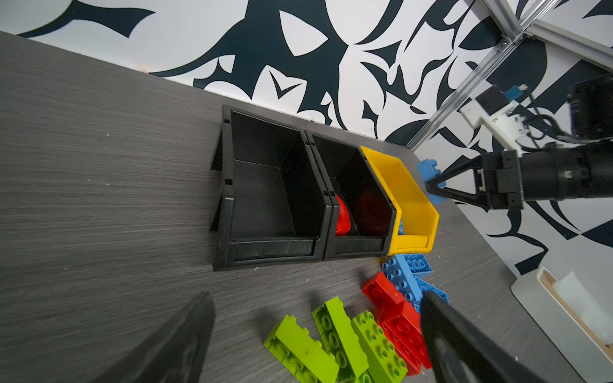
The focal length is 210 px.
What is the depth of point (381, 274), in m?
0.298
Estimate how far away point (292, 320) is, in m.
0.200
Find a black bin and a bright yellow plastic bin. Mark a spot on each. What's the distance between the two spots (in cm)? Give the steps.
Black bin: at (271, 220), depth ≈ 30.0 cm
Bright yellow plastic bin: at (416, 210), depth ≈ 41.2 cm
Difference across the image ≈ 25.6 cm
Depth difference = 41.2 - 30.0 = 11.2 cm
Distance = √(difference across the image² + depth difference²) = √(25.6² + 11.2²) = 27.9 cm
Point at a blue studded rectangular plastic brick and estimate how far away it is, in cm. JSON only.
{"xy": [397, 270], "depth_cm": 31.7}
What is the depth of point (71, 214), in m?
0.197
